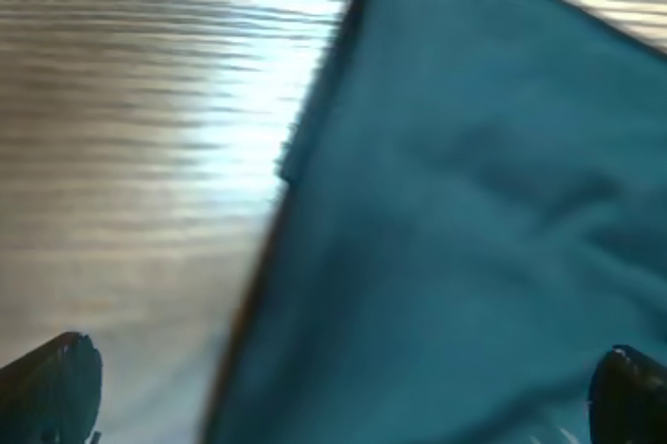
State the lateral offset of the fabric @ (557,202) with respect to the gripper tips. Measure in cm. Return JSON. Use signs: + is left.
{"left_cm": -6.7}
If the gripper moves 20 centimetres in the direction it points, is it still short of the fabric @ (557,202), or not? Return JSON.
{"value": false}
